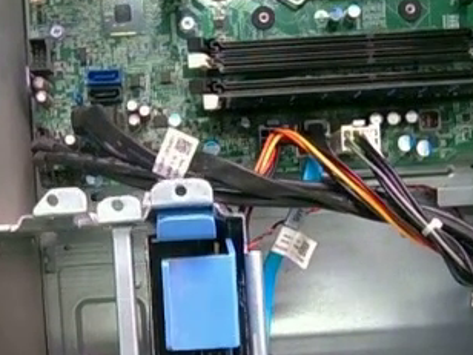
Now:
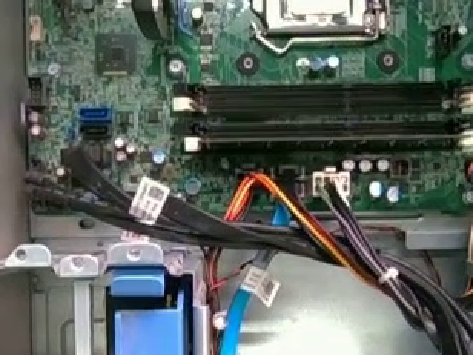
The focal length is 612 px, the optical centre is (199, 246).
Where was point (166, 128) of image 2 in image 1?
[180, 89]
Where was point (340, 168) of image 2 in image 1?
[367, 122]
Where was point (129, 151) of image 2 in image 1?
[143, 114]
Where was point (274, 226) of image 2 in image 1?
[306, 182]
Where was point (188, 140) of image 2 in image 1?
[207, 98]
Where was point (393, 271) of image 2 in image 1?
[437, 222]
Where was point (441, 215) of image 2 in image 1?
[471, 170]
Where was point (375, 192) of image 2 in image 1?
[404, 147]
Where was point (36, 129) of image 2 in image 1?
[41, 96]
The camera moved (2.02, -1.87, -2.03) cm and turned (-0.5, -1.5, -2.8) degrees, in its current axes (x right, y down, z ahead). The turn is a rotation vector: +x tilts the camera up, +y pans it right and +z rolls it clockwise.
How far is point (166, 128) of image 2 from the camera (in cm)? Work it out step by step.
In image 1: (180, 89)
Lens distortion: small
Without the rotation = (180, 89) rotated by (0.5, 1.5, 2.8) degrees = (204, 83)
Parallax in y = 83 − 128 = -45 px
Pixels from centre = 83 − 246 = -163 px
Depth = (focal length × move down − pixels from centre × move ahead) ÷ parallax = (612 × (-1.87) − (-163) × (-2.03)) ÷ (-45) = (-1144.44 − 330.89) ÷ (-45) = -1475.33 ÷ (-45) = 32.8 cm
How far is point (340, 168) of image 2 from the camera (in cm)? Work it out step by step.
In image 1: (367, 122)
Lens distortion: small
Without the rotation = (367, 122) rotated by (0.5, 1.5, 2.8) degrees = (391, 124)
Parallax in x = 391 − 340 = 51 px
Pixels from centre = 391 − 199 = 192 px
Depth = (focal length × move right − pixels from centre × move ahead) ÷ parallax = (612 × 2.02 − 192 × (-2.03)) ÷ 51 = (1236.24 − (-389.76)) ÷ 51 = 1626 ÷ 51 = 31.9 cm
